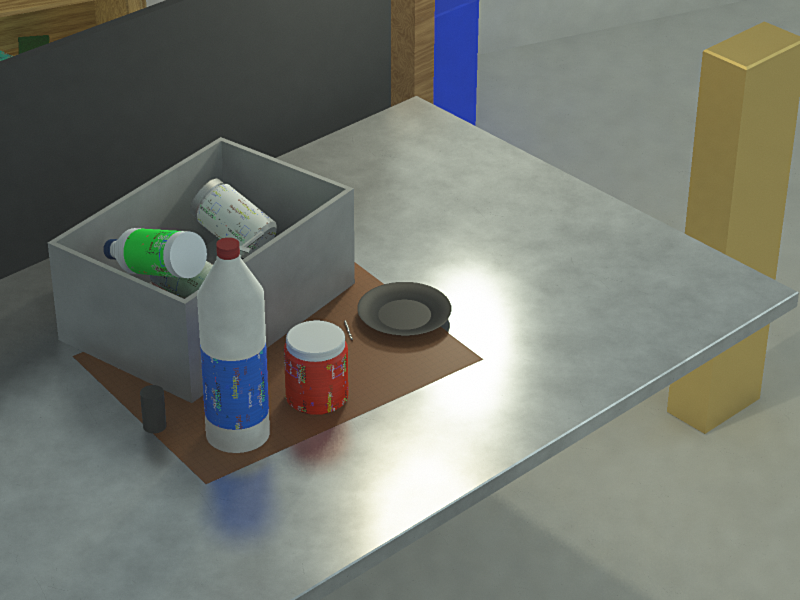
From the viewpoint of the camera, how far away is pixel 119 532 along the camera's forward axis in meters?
2.577

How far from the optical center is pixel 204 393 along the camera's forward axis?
2.691m

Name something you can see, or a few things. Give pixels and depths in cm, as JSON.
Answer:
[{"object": "jar", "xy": [231, 215], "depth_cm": 296.7}, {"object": "bottle", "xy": [158, 252], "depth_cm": 276.7}]

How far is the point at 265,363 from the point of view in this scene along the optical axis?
2.672m

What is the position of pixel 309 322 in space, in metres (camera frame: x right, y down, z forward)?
(-0.127, 0.032, 2.785)

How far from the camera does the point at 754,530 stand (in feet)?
12.958

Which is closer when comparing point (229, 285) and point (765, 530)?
point (229, 285)

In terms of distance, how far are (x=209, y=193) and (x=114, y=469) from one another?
50.1 centimetres

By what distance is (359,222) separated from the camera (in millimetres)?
3208

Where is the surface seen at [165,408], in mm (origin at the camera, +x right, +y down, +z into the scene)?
(-330, 153, 2796)

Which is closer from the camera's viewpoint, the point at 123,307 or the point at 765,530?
the point at 123,307

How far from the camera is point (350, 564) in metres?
2.529

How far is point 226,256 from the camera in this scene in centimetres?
256.9

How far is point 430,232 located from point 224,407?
25.09 inches

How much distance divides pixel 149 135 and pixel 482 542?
3.759 ft

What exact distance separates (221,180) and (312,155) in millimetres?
303

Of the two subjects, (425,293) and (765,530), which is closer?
(425,293)

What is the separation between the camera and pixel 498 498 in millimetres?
4028
